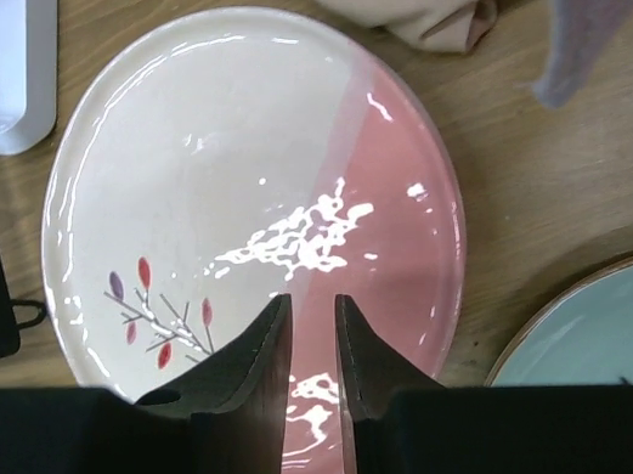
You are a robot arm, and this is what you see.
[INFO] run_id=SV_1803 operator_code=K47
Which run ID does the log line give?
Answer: SV_1803
Let me know the depth of the spot at pixel (230, 317). In cm, please. Number only.
Answer: 23.0
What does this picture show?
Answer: A gripper's black jaws reach over a glossy white and pink plate with a painted sprig on a wooden surface, with parts of other items around it.
What depth would a depth sensor at the camera report for the cream-pink plate @ (244, 192)? In cm, please. Number only.
Answer: 22.1
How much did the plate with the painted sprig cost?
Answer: The photo can't tell me that.
